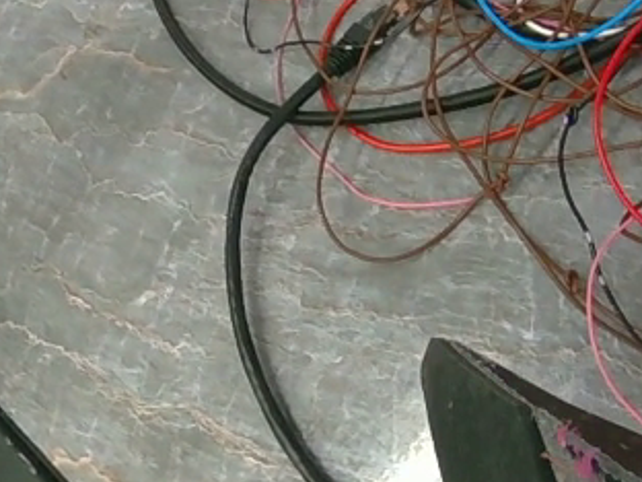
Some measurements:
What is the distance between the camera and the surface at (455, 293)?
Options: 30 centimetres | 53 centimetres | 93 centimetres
30 centimetres
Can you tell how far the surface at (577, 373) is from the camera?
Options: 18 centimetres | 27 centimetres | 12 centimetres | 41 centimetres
27 centimetres
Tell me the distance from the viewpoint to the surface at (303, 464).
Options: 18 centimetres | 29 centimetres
29 centimetres
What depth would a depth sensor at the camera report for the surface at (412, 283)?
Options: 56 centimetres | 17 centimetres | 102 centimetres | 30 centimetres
30 centimetres
